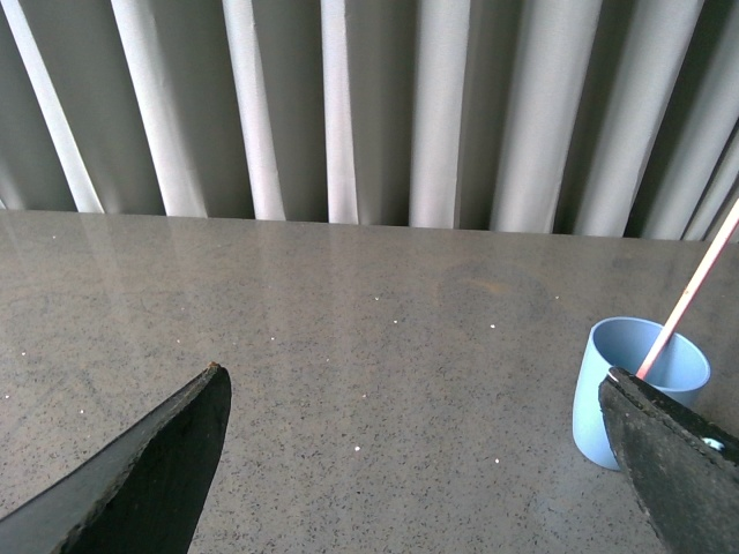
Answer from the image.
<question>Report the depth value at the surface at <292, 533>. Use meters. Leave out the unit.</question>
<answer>0.316</answer>
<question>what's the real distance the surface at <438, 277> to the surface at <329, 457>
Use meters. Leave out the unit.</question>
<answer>0.311</answer>
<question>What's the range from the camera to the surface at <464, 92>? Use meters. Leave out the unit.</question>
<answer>0.602</answer>
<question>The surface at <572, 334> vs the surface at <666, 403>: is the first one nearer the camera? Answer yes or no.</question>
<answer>no</answer>
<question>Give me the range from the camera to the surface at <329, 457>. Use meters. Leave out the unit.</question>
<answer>0.369</answer>
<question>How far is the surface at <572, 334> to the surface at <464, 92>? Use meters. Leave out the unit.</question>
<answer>0.335</answer>
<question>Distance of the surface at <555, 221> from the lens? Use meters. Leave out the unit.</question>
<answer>0.758</answer>
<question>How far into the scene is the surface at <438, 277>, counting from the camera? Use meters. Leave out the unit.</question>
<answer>0.614</answer>
